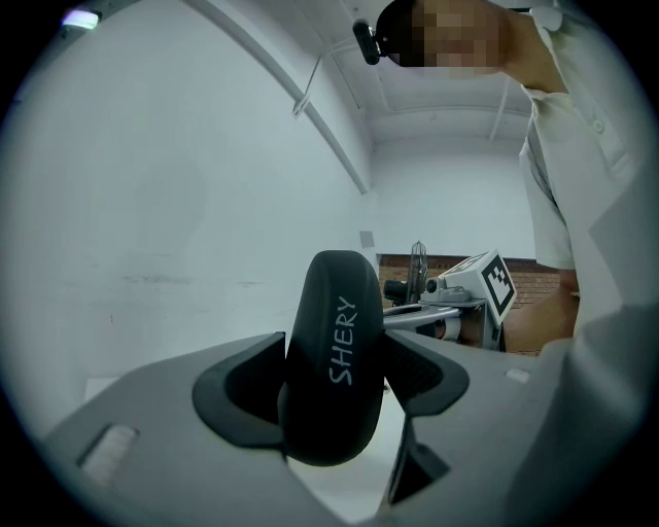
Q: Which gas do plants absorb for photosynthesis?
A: Carbon dioxide.
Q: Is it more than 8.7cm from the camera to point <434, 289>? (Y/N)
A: Y
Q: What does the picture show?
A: A gripper holds a black object marked "SHERY" in a white-walled room, with a person in a light shirt at the right and a fan and a marker cube behind.
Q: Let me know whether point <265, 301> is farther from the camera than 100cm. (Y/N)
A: N
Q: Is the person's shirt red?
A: No, the shirt is a light, whitish colour.
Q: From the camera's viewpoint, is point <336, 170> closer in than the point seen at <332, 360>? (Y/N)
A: N
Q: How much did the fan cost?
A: Can't tell from the photo.
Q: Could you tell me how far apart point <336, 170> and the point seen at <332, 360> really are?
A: 133cm
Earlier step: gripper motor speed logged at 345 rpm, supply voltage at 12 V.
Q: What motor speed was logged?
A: The logged motor speed was 345 rpm.
